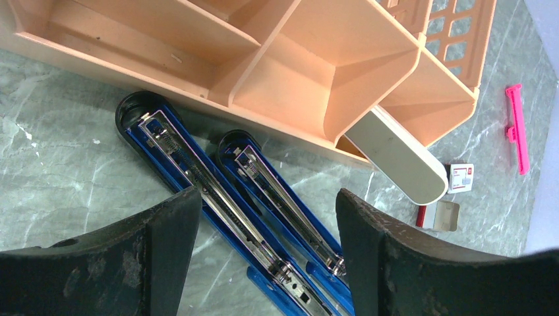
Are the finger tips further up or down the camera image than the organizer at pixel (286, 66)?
Down.
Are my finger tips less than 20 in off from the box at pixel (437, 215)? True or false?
True.
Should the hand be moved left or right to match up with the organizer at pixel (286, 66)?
right
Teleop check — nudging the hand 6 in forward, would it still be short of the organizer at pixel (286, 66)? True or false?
False.
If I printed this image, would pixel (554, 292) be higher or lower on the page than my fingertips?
Lower.
